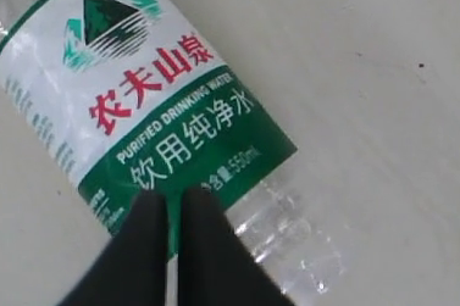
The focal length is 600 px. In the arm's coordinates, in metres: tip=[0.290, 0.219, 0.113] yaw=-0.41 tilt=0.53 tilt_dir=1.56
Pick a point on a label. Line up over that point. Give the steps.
Label: pixel (155, 121)
Where the gripper would land: (213, 205)
Error right in the picture ≈ -0.018 m
Error up in the picture ≈ 0.025 m
Picture right, in the arm's axes = (cos(yaw), sin(yaw)) = (cos(-0.41), sin(-0.41)) = (0.917, -0.399)
Picture up, in the arm's axes = (-sin(yaw), cos(yaw)) = (0.399, 0.917)
Move = error right × picture right + error up × picture up = -0.018 × (0.917, -0.399) + 0.025 × (0.399, 0.917) = (-0.007, 0.030) m
Target = tip + move = (0.290, 0.219) + (-0.007, 0.030) = (0.283, 0.249) m
Distance to move = √((-0.007)² + 0.030²) = 0.031 m
Lined up already (within 0.02 m)? 0.031 ≥ 0.02, so no
